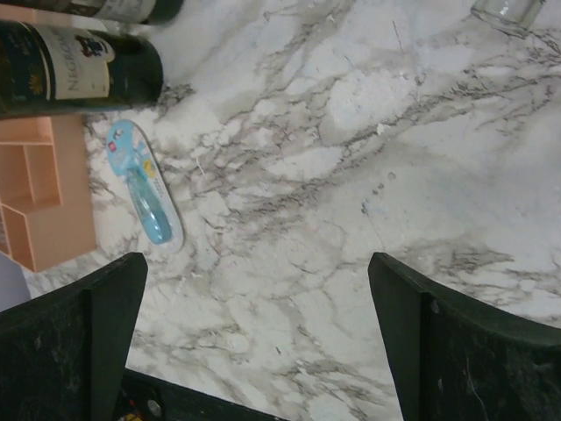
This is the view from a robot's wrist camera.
### How far would I have to move to get from pixel (352,248) to pixel (359,349) in a straight line (inches)? Just the number.
4.0

### Is the separation between pixel (8,340) and the camera under 6 inches? Write 1 for yes and 0 for no.
1

### Estimate the distance between the camera and pixel (119,298). (Unit: inches) Just the number.
4.7

### Estimate how far from the lens pixel (225,344) is. (Unit: inches) Just the number.
18.0

### Tell me the distance from the viewpoint to pixel (352,248). (Unit: inches) Just the number.
13.0

### How far does pixel (359,349) lie from the point of view of this shot (inches)? Just the number.
14.0

### In this picture, how far from the camera is pixel (252,398) (inches)? Just the number.
18.0

